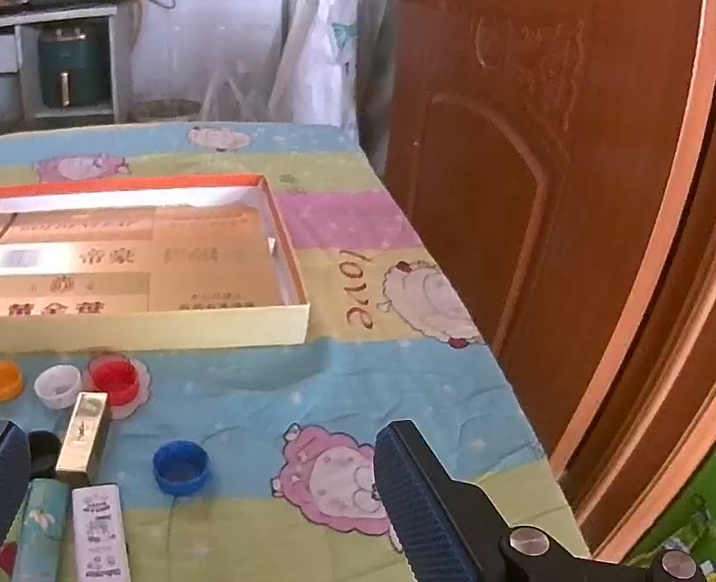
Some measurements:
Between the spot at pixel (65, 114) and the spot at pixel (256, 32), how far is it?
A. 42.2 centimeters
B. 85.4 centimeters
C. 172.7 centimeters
B
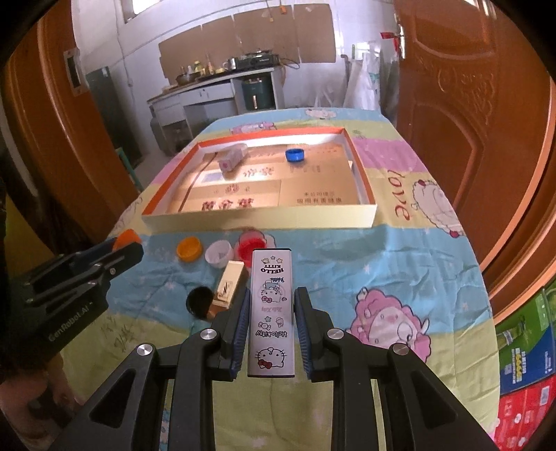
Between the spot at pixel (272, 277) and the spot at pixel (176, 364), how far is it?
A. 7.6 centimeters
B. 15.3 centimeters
A
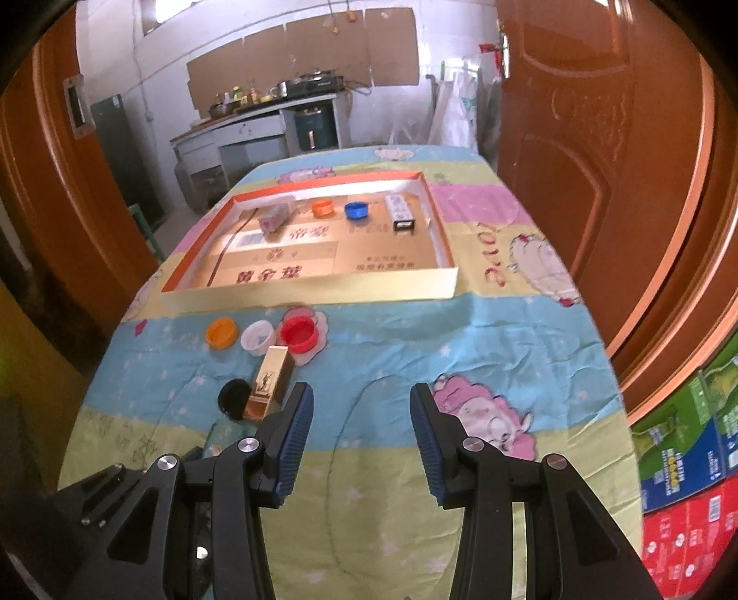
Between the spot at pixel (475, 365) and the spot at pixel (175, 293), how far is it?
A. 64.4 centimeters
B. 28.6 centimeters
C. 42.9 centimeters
B
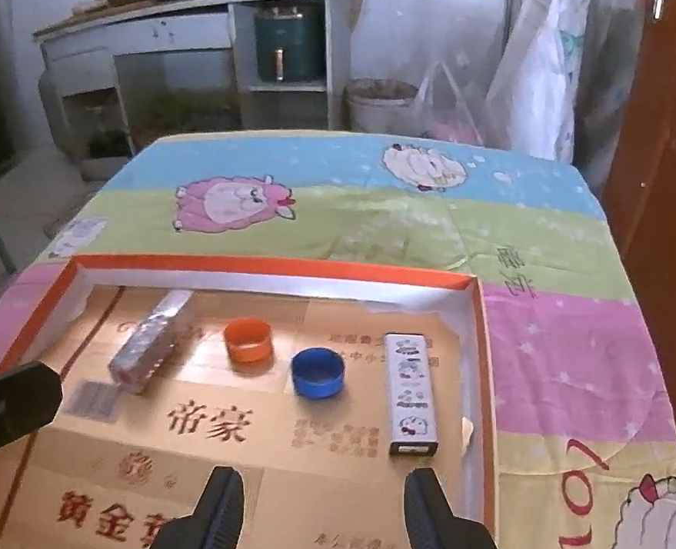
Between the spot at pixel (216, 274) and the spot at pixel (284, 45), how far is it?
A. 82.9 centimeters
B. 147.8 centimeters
B
